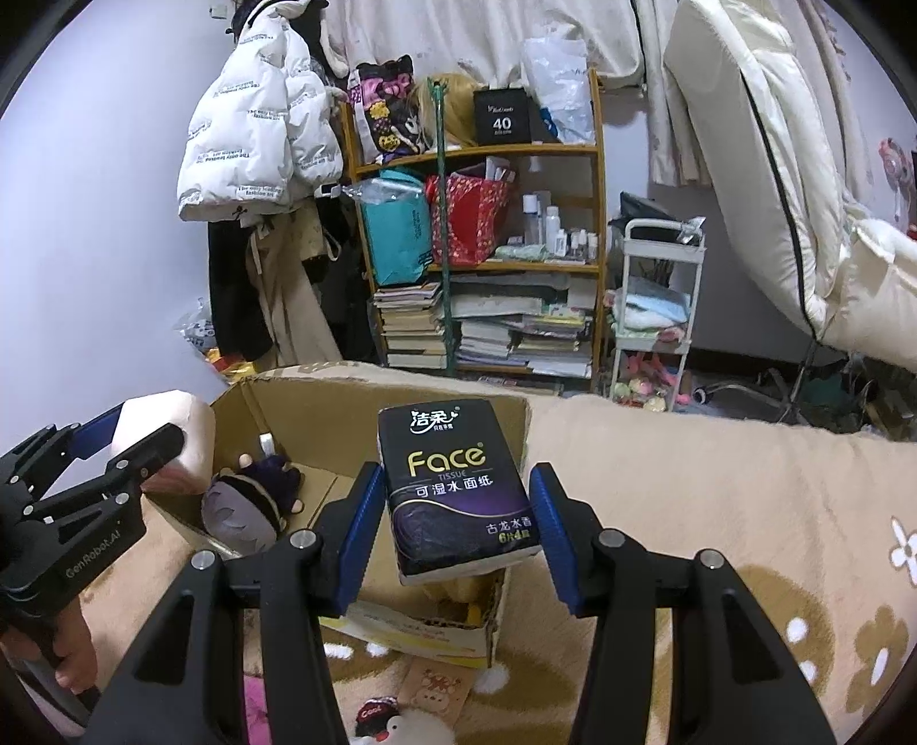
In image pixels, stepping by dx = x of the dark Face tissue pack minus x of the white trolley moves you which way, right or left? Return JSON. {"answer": "left"}
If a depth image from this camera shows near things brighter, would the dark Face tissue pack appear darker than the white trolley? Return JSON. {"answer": "no"}
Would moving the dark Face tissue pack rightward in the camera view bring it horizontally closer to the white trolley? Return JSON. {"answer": "yes"}
